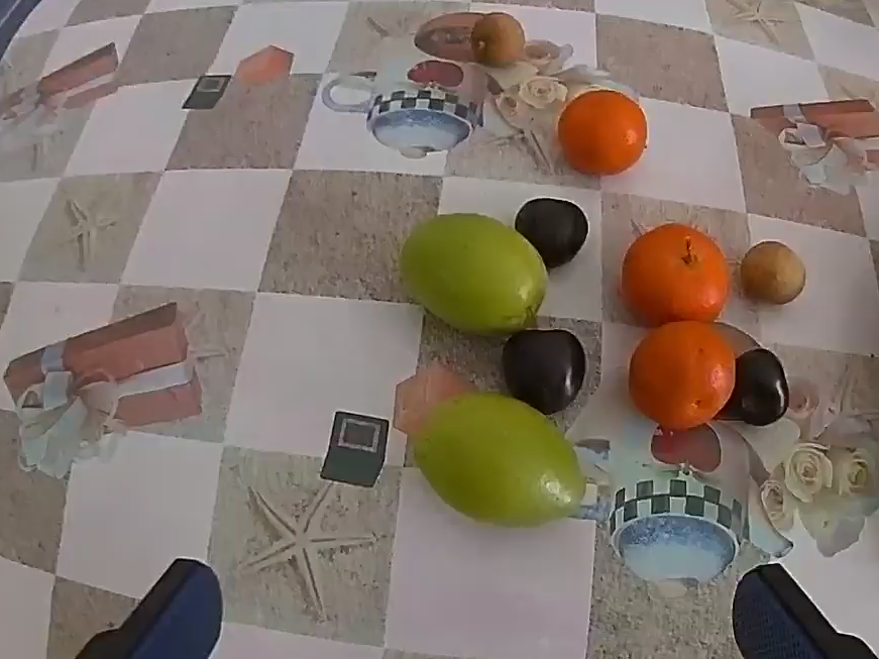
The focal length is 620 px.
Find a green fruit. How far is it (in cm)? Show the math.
Position in the image: (498, 462)
Opposite edges: (413, 441), (583, 478)
Apparent size = √((583 − 413)² + (478 − 441)²) = 174 px
Actual size ≈ 5.3 cm
Distance = focal length × actual size / apparent size = 620 × 5.3 / 174 = 18.9 cm
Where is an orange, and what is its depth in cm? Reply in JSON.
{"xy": [603, 125], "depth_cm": 22.4}
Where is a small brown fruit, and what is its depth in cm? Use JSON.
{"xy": [772, 270], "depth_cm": 21.4}
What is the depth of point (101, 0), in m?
0.295
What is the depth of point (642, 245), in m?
0.208
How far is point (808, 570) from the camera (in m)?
0.195
